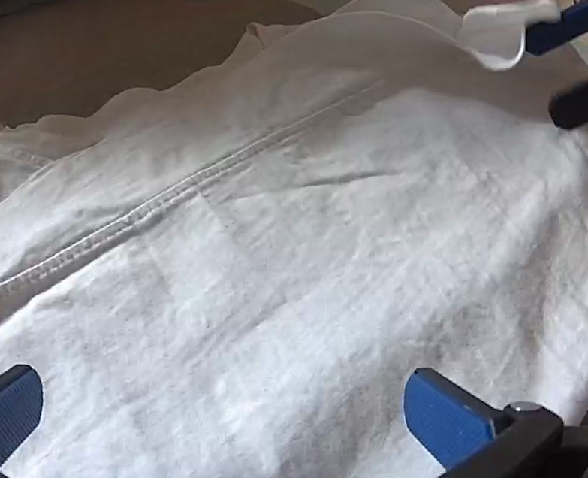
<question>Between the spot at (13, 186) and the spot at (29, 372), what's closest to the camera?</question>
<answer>Comparing the spot at (13, 186) and the spot at (29, 372), the smaller distance from the camera belongs to the spot at (29, 372).</answer>
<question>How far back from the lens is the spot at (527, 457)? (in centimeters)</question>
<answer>Along the camera's viewing axis, the spot at (527, 457) is 8.0 centimeters out.</answer>
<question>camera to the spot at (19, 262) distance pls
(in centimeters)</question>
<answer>The range from the camera to the spot at (19, 262) is 20.9 centimeters.</answer>
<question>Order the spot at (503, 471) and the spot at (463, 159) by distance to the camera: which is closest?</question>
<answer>Looking at the spot at (503, 471) and the spot at (463, 159), what sits nearer the lens is the spot at (503, 471).</answer>
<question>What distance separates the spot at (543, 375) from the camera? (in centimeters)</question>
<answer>Judging by eye, the spot at (543, 375) is 18.9 centimeters from the camera.</answer>
